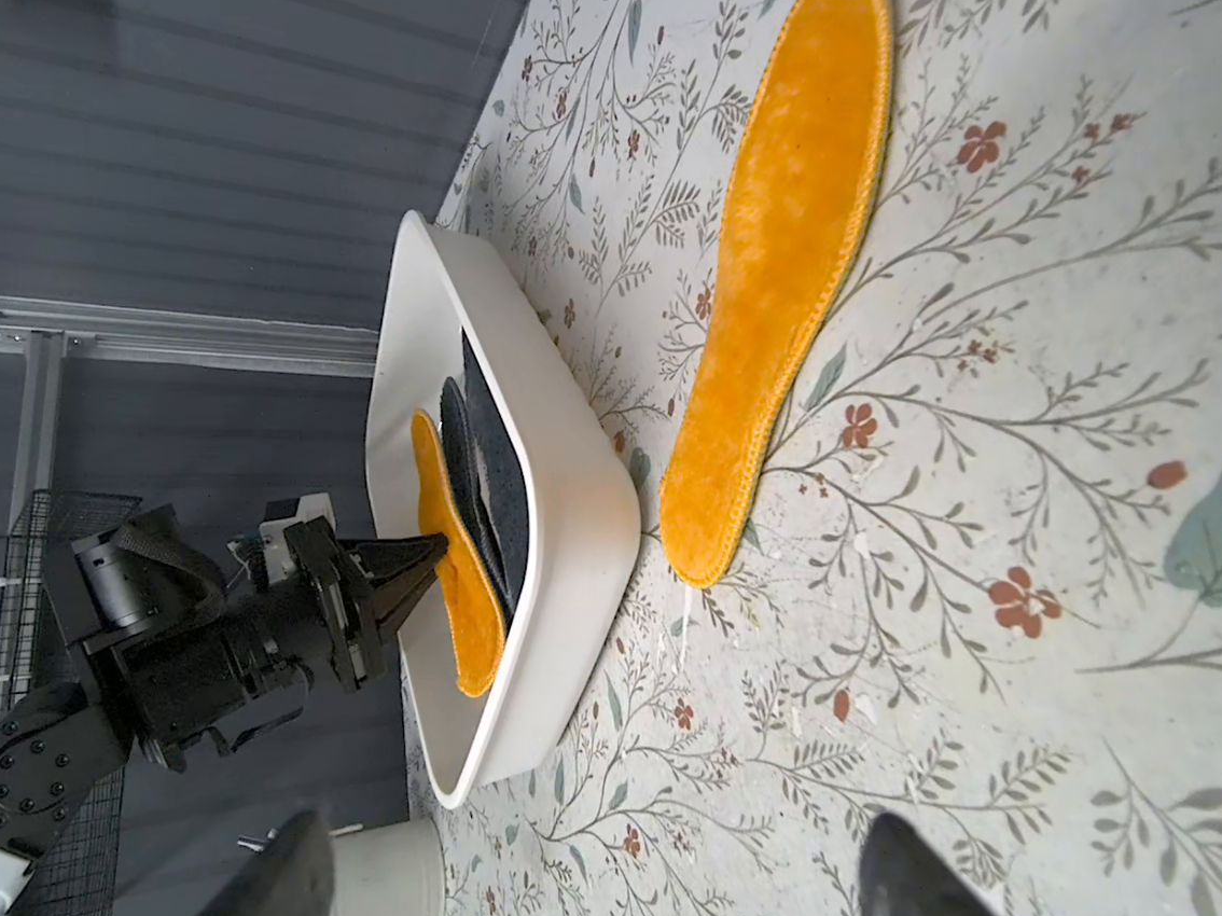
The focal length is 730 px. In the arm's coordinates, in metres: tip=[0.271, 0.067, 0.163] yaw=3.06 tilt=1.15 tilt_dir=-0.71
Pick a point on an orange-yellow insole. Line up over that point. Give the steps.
Orange-yellow insole: pixel (795, 218)
Spot straight below the gripper: (1189, 714)
Gap right in the picture: about -0.113 m
Gap up in the picture: about 0.149 m
Picture right, in the arm's axes = (cos(yaw), sin(yaw)) = (cos(3.06), sin(3.06)) = (-0.997, 0.082)
Picture up, in the arm's axes = (-sin(yaw), cos(yaw)) = (-0.082, -0.997)
Move = gap right * picture right + gap up * picture up = -0.113 * (-0.997, 0.082) + 0.149 * (-0.082, -0.997) = (0.100, -0.158) m
Target = tip + move = (0.271, 0.067) + (0.100, -0.158) = (0.371, -0.091) m
Distance to move = sqrt(0.100^2 + (-0.158)^2) = 0.187 m
Lined up before the move (within 0.02 m)? 0.187 >= 0.02, so no
